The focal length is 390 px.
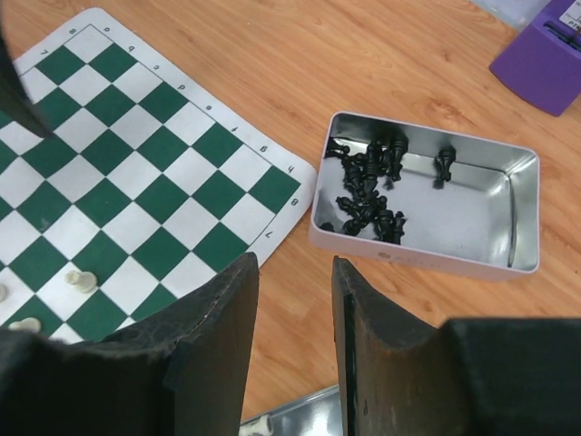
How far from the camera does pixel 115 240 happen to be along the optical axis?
35.4cm

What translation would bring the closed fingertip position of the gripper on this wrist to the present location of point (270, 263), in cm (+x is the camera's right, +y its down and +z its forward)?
(-1.9, 2.4, 20.2)

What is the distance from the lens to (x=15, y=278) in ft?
1.12

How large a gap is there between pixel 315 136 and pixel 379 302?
1.035 ft

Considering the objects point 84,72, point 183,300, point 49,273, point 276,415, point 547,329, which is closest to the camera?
point 547,329

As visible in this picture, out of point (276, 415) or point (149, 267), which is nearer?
point (276, 415)

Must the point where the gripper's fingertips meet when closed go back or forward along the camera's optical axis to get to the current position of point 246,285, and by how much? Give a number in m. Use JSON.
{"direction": "back", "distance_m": 0.024}

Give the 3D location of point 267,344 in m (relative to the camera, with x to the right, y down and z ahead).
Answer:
(-0.019, 0.107, 0.330)

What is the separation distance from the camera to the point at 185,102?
40.0 cm

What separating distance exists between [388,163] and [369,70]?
0.12 m

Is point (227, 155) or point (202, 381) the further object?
point (227, 155)

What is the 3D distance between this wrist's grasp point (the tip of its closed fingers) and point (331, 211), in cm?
22.2

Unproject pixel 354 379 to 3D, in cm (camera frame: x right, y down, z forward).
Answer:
(1.3, 3.3, 7.9)

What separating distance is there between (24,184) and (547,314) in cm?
49.4

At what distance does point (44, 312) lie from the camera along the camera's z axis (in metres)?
0.34

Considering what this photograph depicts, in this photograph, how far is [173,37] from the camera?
0.43m

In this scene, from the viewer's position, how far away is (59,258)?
34.9 cm

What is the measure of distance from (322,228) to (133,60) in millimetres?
271

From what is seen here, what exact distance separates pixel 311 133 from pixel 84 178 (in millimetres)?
220

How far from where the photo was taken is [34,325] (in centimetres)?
32.8

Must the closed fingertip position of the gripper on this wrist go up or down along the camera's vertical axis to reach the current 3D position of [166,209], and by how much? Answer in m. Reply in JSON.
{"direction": "up", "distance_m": 0.025}

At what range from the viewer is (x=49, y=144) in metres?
0.38

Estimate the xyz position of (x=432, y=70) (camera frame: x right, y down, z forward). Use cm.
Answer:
(15.7, -16.3, 42.1)

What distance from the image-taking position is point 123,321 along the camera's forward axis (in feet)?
1.09

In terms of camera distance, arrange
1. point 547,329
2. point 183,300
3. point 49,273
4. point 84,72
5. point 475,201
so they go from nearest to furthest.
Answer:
1. point 547,329
2. point 183,300
3. point 49,273
4. point 475,201
5. point 84,72

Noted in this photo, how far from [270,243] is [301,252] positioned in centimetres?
3.0

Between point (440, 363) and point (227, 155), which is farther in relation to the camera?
point (227, 155)
